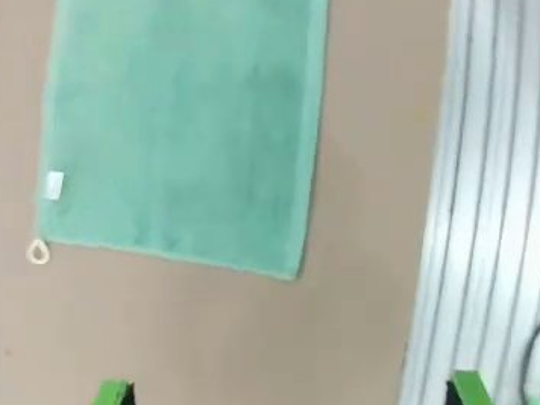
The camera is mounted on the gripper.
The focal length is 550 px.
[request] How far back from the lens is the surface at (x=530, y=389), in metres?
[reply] 0.575
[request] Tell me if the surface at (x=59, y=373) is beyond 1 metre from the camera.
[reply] No.
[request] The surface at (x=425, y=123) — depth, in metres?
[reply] 0.483
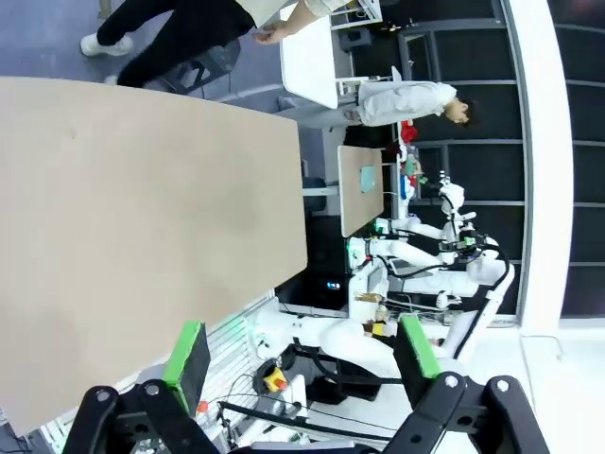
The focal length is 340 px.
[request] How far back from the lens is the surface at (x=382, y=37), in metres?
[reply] 4.469
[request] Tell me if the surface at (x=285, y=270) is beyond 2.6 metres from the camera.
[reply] No.
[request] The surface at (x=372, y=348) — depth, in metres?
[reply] 1.102
